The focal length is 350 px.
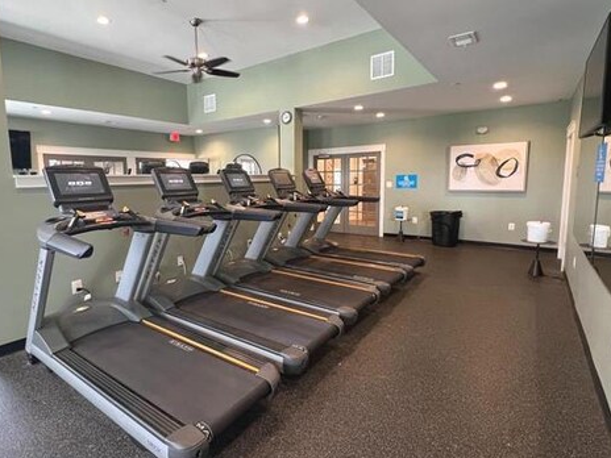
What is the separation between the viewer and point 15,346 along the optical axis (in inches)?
104

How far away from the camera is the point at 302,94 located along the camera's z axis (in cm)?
601

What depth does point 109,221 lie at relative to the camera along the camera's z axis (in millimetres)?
2346

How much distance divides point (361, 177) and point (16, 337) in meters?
7.35

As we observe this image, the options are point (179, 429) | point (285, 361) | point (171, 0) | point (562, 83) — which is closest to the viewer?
point (179, 429)

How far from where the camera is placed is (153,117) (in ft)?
22.4

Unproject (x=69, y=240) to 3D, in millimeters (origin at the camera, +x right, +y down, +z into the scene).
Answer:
(-1437, 68, 1965)

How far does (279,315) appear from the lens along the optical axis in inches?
122

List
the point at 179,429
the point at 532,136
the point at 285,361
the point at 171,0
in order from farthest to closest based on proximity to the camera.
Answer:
the point at 532,136
the point at 171,0
the point at 285,361
the point at 179,429

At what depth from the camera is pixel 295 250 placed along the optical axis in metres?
5.27

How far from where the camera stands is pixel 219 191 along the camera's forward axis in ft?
15.5

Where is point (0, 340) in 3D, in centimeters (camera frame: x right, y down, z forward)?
(-245, 89, 255)

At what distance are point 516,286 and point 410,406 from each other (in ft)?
10.5

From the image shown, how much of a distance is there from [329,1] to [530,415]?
4.51m

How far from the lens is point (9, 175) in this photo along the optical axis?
99.4 inches

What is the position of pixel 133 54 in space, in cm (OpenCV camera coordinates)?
(-298, -300, 565)

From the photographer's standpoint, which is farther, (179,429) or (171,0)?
(171,0)

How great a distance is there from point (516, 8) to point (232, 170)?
10.1ft

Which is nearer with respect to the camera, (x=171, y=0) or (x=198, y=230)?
(x=198, y=230)

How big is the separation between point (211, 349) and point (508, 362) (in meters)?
2.21

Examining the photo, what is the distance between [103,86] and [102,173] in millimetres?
4444

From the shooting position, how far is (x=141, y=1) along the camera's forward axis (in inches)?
157

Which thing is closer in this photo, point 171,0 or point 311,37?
point 171,0
